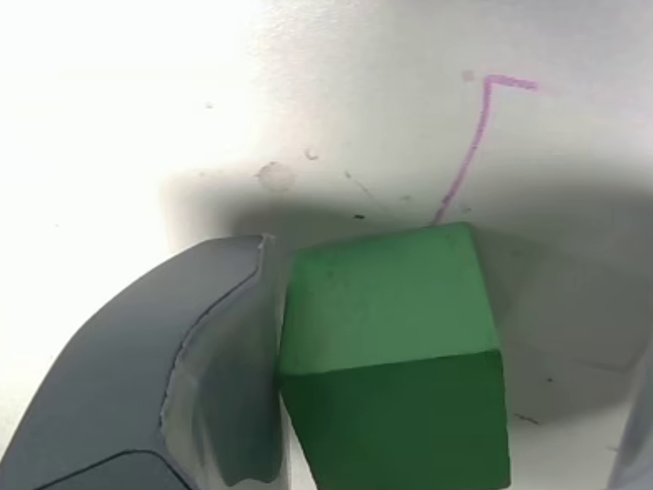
Prompt: Estimate how far point (x=164, y=489) lies from point (x=428, y=454) in the physical scene. No need to be exact.
Response: 67 mm

Prompt: Say which is more distant from the camera: point (x=508, y=185) or point (x=164, y=489).
Response: Point (x=508, y=185)

Prompt: What's the depth to point (x=473, y=312)? No need to be exact.
Response: 116 mm

